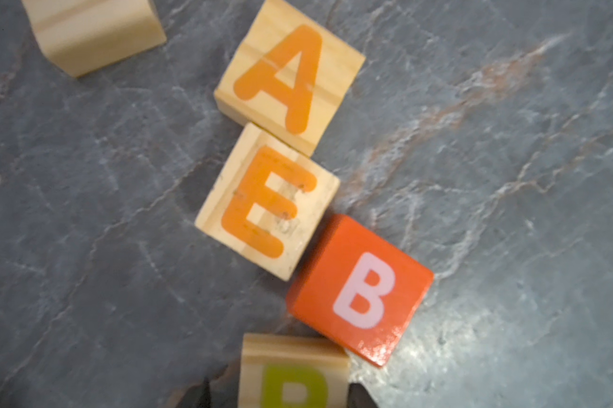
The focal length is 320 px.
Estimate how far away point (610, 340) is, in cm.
10.4
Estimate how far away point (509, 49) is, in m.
0.099
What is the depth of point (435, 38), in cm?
9.8
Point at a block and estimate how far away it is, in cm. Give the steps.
Location: (295, 372)
Endpoints: (238, 397), (346, 405)
Span in the image = √((346 - 238)² + (405 - 397)²) = 108 px
True span ≈ 2.9 cm
Depth = focal length · true span / span in the image = 320 · 2.9 / 108 = 8.6 cm
